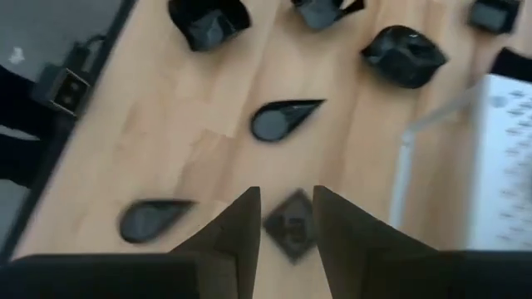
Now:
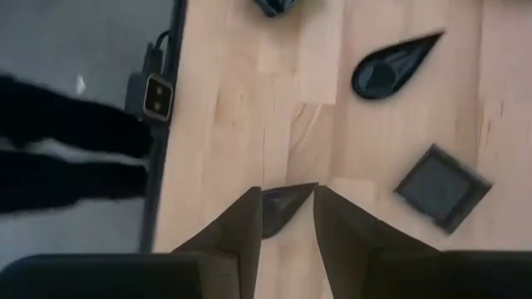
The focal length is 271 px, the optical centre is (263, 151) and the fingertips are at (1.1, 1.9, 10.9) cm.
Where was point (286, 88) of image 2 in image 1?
[196, 114]
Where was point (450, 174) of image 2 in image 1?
[308, 216]
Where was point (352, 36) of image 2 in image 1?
[260, 85]
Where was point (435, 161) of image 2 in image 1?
[299, 203]
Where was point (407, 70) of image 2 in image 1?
[292, 123]
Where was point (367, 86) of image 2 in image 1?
[261, 129]
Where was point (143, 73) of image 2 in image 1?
[63, 66]
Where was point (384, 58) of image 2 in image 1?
[280, 109]
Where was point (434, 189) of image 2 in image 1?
[293, 226]
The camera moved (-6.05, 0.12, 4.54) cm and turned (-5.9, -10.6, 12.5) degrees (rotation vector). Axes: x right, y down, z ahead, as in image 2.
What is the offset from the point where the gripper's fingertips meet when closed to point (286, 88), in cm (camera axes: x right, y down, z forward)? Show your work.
Same point in image 1: (196, 114)
Lens distortion: small
With the camera's turn undone = (196, 114) rotated by (5.9, 10.6, -12.5) degrees = (237, 97)
Parallax in x = 237 - 286 = -49 px
Pixels from centre = 237 - 263 = -26 px
Depth = (focal length * move right - pixels from centre * move ahead) / parallax = (271 * (-6.05) - (-26) * 4.54) / (-49) = (-1639.55 - (-118.04)) / (-49) = -1521.51 / (-49) = 31.1 cm
Right of the camera = (x - centre x) * depth / focal length = (286 - 263) * 31.1 / 271 = 2.6 cm
Down from the camera = (y - centre y) * depth / focal length = (88 - 151) * 31.1 / 271 = -7.2 cm
From the fingertips = (right, down, depth) - fingertips = (2.6, -7.2, 31.1) - (1.1, 1.9, 10.9) = (1.5, -9.1, 20.2) cm
Between the fingers? no
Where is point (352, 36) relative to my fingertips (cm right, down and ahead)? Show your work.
Same point in image 1: (260, 85)
Lens distortion: small
With the camera's turn undone = (260, 85) rotated by (5.9, 10.6, -12.5) degrees = (293, 51)
Parallax in x = 293 - 352 = -59 px
Pixels from centre = 293 - 263 = 30 px
Depth = (focal length * move right - pixels from centre * move ahead) / parallax = (271 * (-6.05) - 30 * 4.54) / (-59) = (-1639.55 - 136.2) / (-59) = -1775.75 / (-59) = 30.1 cm
Right of the camera: about 10.1 cm
Down from the camera: about -13.0 cm
From the fingertips = (right, down, depth) - fingertips = (10.1, -13.0, 30.1) - (1.1, 1.9, 10.9) = (9.0, -14.9, 19.2) cm
Between the fingers? no
